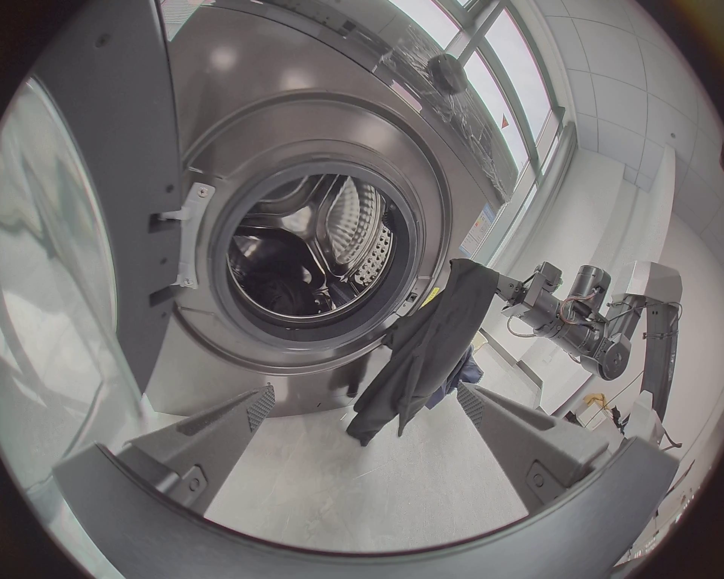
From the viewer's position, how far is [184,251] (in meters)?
0.177

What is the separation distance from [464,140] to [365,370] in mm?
531

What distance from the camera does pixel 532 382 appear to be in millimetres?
1723

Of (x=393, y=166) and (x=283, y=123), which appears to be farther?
(x=393, y=166)

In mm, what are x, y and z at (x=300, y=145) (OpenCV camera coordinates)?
(-66, -155, 177)

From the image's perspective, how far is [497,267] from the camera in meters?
1.796

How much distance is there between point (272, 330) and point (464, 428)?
986mm

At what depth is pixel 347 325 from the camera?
39.8 centimetres

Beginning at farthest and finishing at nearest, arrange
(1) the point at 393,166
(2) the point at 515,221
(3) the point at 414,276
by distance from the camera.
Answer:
(2) the point at 515,221 → (3) the point at 414,276 → (1) the point at 393,166

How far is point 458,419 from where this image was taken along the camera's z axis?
0.794 meters

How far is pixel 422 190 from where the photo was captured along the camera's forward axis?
27.2 cm

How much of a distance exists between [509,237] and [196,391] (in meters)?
2.455

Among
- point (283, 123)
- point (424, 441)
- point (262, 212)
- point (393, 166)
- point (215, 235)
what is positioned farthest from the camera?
point (424, 441)

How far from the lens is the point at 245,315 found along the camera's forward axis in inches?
10.91

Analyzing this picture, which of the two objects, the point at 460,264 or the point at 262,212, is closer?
the point at 460,264

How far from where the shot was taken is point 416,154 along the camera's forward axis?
0.232m

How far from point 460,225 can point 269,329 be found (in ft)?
1.298

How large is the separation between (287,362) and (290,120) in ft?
1.248

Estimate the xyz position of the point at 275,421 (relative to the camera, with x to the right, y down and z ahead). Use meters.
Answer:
(-0.244, 0.375, 0.457)

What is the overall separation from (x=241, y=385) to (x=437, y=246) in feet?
1.534

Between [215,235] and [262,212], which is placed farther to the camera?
[262,212]

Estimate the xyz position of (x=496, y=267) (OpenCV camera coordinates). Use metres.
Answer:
(1.410, -0.228, 1.804)

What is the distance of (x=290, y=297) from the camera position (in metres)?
0.467
